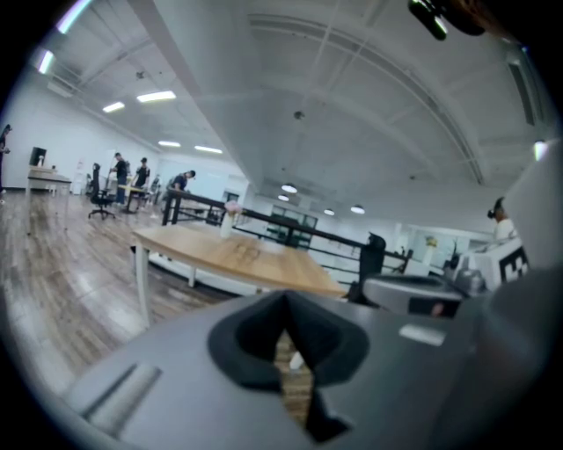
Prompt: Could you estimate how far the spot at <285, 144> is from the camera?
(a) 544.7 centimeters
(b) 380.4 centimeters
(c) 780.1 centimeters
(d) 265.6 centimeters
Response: b

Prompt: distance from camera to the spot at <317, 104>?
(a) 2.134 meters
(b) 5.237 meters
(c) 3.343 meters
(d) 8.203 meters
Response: a

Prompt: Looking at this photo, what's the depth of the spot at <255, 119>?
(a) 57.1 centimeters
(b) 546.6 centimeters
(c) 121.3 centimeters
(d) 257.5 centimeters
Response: d

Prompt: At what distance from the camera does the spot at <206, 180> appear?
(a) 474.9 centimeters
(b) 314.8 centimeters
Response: a

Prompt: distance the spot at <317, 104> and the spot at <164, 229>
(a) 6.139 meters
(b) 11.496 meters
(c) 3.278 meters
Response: c

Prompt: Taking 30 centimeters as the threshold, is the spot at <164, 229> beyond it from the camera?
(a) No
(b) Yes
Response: b

